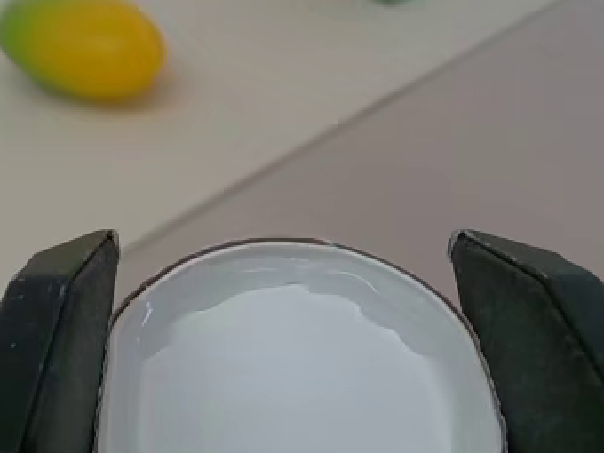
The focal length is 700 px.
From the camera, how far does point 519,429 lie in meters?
0.084

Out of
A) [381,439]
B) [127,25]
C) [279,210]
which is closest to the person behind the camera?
[381,439]

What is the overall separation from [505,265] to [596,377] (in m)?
0.023

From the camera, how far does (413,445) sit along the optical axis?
84 millimetres

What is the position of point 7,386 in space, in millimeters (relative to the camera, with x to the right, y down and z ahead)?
(-26, 14, 62)

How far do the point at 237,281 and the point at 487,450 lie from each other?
0.039 meters

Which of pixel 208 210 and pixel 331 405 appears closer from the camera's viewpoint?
pixel 331 405

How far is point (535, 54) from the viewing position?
40.7cm

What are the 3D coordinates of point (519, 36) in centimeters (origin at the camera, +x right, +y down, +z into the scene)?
(12.5, -11.1, 42.4)

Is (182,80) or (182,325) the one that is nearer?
(182,325)

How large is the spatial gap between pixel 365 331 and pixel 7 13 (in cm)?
33.6

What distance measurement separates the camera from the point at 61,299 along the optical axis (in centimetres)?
7.3

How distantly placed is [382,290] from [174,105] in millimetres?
285

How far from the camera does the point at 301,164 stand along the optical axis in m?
0.325

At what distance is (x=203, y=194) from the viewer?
0.306 m

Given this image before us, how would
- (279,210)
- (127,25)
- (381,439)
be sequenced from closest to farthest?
(381,439)
(279,210)
(127,25)

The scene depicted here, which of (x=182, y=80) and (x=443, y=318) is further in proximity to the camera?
(x=182, y=80)

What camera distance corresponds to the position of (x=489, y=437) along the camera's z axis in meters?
0.083

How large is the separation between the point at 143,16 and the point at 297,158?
4.64 inches

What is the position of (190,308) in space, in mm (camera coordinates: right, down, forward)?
(-15, 11, 98)

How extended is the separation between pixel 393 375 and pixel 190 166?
0.245 meters

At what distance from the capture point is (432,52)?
411mm

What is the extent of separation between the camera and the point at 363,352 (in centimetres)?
9.4
